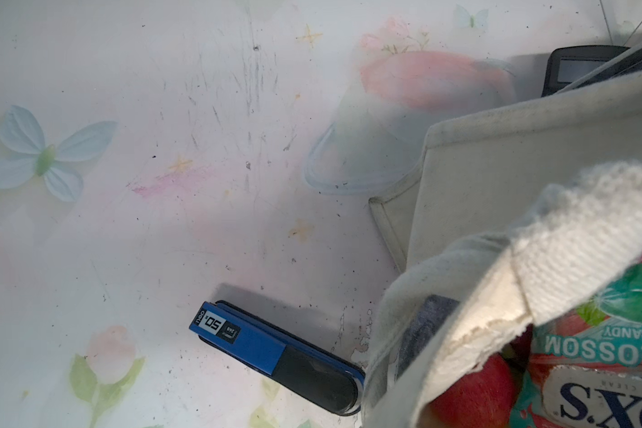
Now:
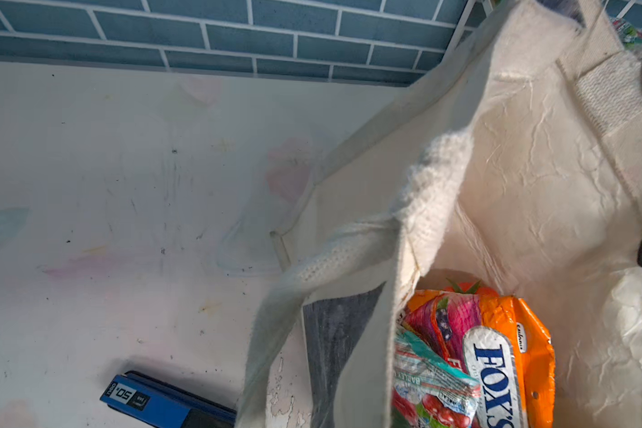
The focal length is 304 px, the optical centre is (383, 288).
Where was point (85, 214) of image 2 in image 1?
[169, 126]
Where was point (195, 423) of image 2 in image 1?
[290, 364]
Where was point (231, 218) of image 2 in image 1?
[321, 125]
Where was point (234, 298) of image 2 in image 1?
[327, 220]
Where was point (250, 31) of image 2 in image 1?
out of view
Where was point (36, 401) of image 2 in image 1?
[133, 328]
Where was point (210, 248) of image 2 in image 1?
[298, 161]
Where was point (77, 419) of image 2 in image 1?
[171, 350]
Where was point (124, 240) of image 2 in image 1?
[208, 154]
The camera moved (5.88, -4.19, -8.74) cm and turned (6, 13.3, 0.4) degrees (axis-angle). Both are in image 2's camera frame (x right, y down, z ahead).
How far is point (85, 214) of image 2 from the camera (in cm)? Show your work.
Match in image 1: (169, 126)
Lens distortion: small, but non-square pixels can throw off triangulation
Depth ≈ 35.7 cm
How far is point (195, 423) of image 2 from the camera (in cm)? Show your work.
Match in image 1: (290, 364)
Lens distortion: small, but non-square pixels can throw off triangulation
Depth ≈ 28.6 cm
